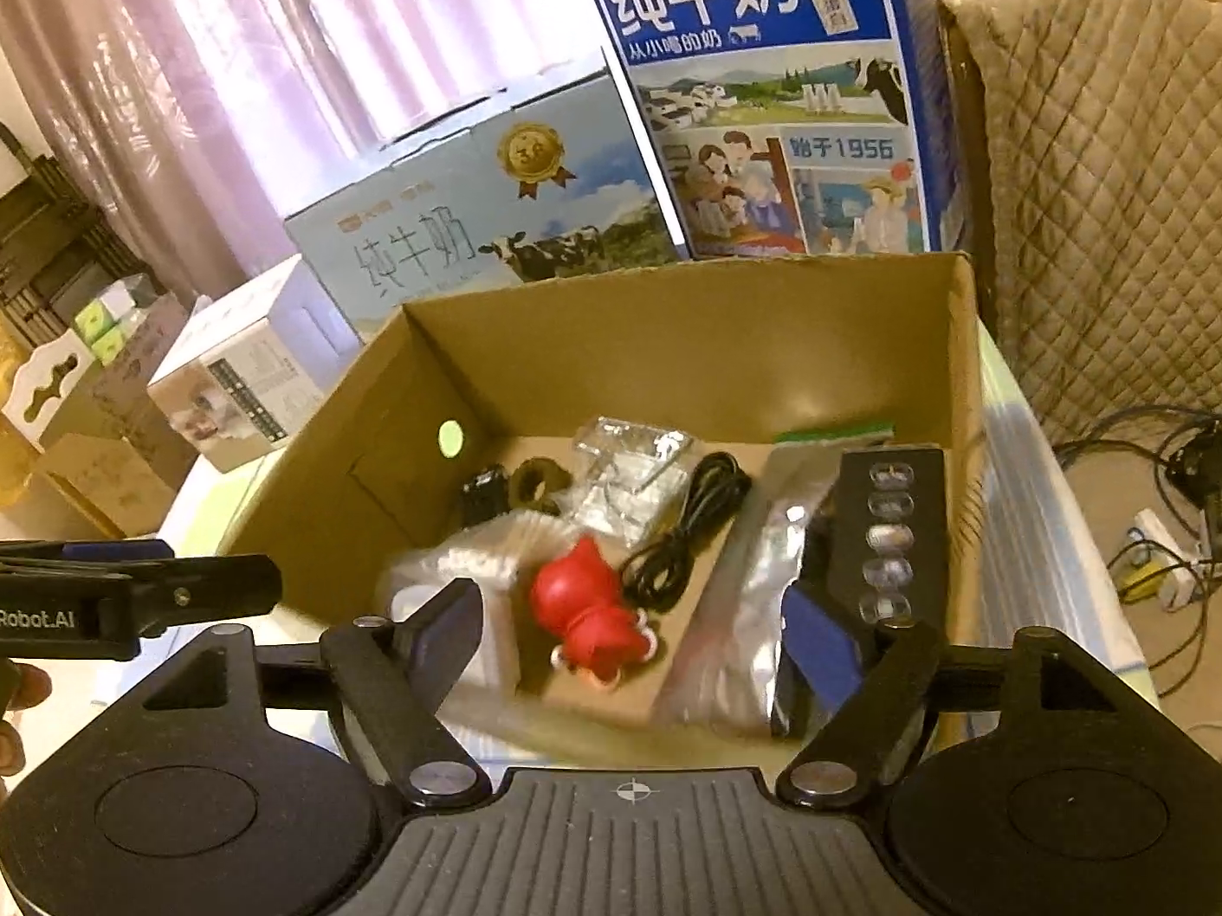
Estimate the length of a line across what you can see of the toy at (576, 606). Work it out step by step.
True span ≈ 6.5 cm
Edge pixels: (547, 564), (621, 671)
Span in pixels = √((621 - 547)² + (671 - 564)²) = 130 px
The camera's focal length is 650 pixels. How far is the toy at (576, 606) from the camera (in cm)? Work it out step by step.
Distance from the camera = focal length × true span / span in pixels = 650 × 6.5 / 130 = 32.5 cm
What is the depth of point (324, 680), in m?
0.081
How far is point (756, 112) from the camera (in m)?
0.407
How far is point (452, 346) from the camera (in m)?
0.410
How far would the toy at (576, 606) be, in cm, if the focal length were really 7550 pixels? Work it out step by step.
Distance from the camera = focal length × true span / span in pixels = 7550 × 6.5 / 130 = 377.5 cm
